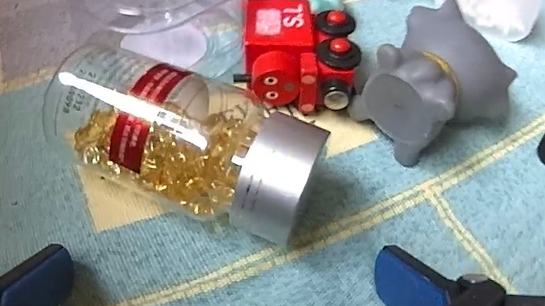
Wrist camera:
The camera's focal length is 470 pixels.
Q: Does the width of the red toy train located at (299, 58) exceed 9.1 centimetres?
A: no
Q: Which is closest to the camera between the grey figurine located at (445, 75) and the red toy train located at (299, 58)?
A: the grey figurine
